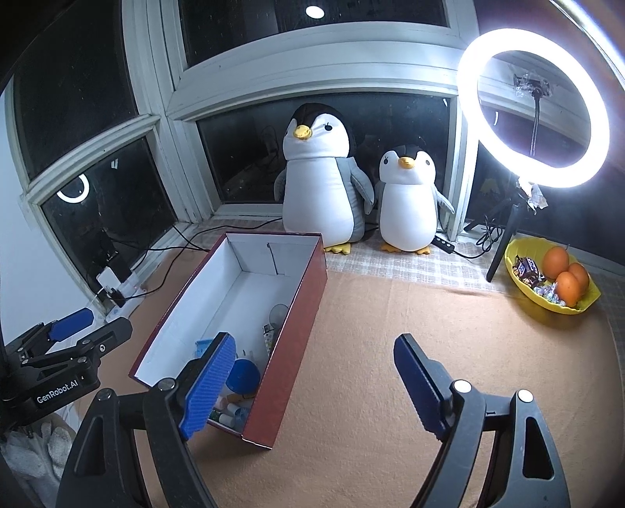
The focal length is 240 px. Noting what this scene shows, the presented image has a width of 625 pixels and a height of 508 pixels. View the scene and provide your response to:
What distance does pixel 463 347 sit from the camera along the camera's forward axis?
30.7 centimetres

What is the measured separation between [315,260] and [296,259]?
86mm

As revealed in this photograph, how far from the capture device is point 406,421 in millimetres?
249

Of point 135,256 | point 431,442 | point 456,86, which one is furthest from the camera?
point 135,256

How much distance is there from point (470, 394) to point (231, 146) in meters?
0.696

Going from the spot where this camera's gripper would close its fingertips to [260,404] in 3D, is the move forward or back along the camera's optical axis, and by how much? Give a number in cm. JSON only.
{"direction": "forward", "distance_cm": 8.3}

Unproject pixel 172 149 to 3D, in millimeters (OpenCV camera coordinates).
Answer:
(-402, -346, 535)

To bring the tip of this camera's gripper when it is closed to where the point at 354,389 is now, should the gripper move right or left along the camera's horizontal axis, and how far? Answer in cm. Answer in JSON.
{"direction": "right", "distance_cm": 5.3}

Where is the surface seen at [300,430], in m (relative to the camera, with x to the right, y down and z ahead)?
(-0.017, 0.204, 0.263)

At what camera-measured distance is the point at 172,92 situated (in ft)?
1.360

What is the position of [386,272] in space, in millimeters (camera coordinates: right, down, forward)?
(140, 2, 447)

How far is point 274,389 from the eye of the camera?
0.244 m

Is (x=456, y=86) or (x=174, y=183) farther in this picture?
(x=174, y=183)

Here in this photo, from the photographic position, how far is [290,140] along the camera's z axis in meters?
0.399

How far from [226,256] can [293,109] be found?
35.8cm

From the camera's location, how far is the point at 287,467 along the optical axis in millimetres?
224

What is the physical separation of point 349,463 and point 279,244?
1.177 ft

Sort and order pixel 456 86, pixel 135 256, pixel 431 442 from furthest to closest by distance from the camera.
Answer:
pixel 135 256, pixel 456 86, pixel 431 442

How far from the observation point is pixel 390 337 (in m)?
0.346

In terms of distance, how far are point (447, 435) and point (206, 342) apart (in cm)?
39.2

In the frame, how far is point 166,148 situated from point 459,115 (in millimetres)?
718

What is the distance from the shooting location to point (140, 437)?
0.784 ft

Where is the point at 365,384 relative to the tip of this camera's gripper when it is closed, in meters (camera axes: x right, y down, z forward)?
(0.069, 0.118, 0.169)

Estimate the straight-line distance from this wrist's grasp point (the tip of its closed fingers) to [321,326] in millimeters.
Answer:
255

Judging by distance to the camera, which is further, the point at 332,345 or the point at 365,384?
the point at 332,345

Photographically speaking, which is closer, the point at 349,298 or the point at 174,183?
the point at 349,298

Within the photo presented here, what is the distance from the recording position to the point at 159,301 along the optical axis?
467mm
